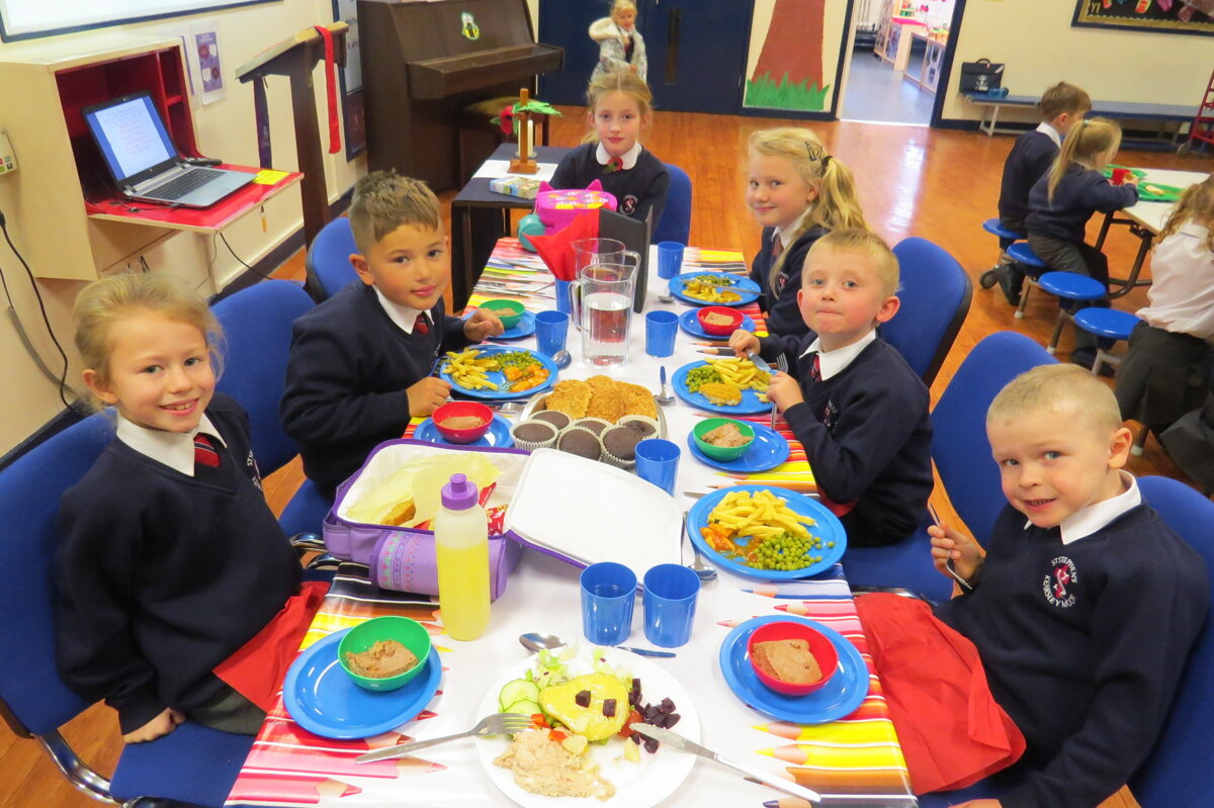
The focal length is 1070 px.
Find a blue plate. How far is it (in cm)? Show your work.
Position in the image: (347, 699)
Edges: (283, 691), (430, 699)
Size in pixels = sqrt((430 - 283)^2 + (699 - 691)^2) = 147 px
Actual size: about 15.6 cm
Depth = focal length * actual size / size in pixels = 1070 * 15.6 / 147 = 113.6 cm
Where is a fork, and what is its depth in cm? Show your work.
Position in the image: (480, 729)
Edges: (354, 760), (529, 717)
Size in pixels = sqrt((529 - 354)^2 + (760 - 717)^2) = 180 px
Actual size: about 18.3 cm
Depth = focal length * actual size / size in pixels = 1070 * 18.3 / 180 = 108.8 cm
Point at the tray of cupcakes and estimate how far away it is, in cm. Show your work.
Position in the image: (591, 420)
Edges: (511, 429), (664, 419)
Size in pixels = sqrt((664 - 511)^2 + (429 - 419)^2) = 153 px
Actual size: about 23.2 cm
Depth = focal length * actual size / size in pixels = 1070 * 23.2 / 153 = 162.2 cm
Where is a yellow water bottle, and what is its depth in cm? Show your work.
Position in the image: (462, 559)
Edges: (459, 474), (466, 638)
Size in pixels = sqrt((466 - 459)^2 + (638 - 474)^2) = 164 px
Actual size: about 18.0 cm
Depth = focal length * actual size / size in pixels = 1070 * 18.0 / 164 = 117.4 cm
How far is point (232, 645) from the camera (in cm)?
139.9
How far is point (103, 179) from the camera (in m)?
2.814
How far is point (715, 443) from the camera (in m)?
1.589
